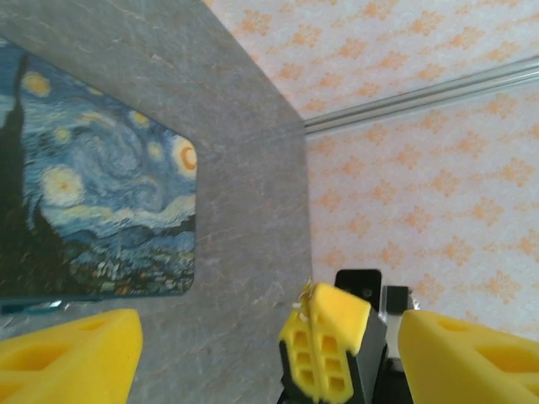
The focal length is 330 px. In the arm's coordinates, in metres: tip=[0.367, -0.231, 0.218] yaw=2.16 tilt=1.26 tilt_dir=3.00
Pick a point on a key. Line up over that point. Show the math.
Key: at (306, 295)
Where the gripper would land: left of the picture
Error right in the picture ≈ 0.093 m
Error up in the picture ≈ 0.013 m
Picture right, in the arm's axes = (cos(yaw), sin(yaw)) = (cos(2.16), sin(2.16)) = (-0.556, 0.831)
Picture up, in the arm's axes = (-sin(yaw), cos(yaw)) = (-0.831, -0.556)
Move = error right * picture right + error up * picture up = 0.093 * (-0.556, 0.831) + 0.013 * (-0.831, -0.556) = (-0.063, 0.070) m
New position = tip + move = (0.367, -0.231) + (-0.063, 0.070) = (0.304, -0.161) m
Distance to move = sqrt((-0.063)^2 + 0.070^2) = 0.094 m
Lined up to begin with (within 0.02 m)? 0.094 >= 0.02, so no
